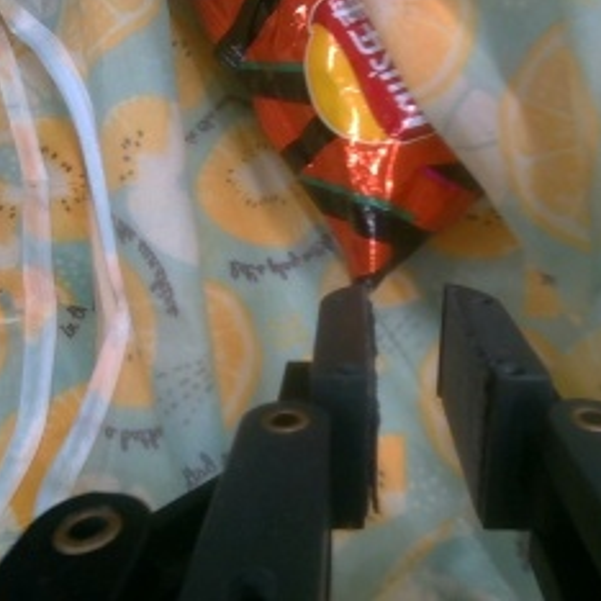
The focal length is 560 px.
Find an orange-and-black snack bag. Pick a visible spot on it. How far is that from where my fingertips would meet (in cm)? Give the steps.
Where the fingertips would meet: pixel (397, 325), depth ≈ 11.2 cm
Orange-and-black snack bag: pixel (386, 181), depth ≈ 13.5 cm
Ahead = object depth - fingertip depth = 13.5 - 11.2 = 2.3 cm
Right of the fingertips ≈ -0.1 cm
Down from the fingertips ≈ -3.4 cm
Distance = sqrt(ahead^2 + right^2 + down^2) = sqrt(2.3^2 + (-0.1)^2 + (-3.4)^2) = 4.1 cm
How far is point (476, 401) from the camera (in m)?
0.080
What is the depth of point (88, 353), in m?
0.158
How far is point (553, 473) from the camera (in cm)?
6.7
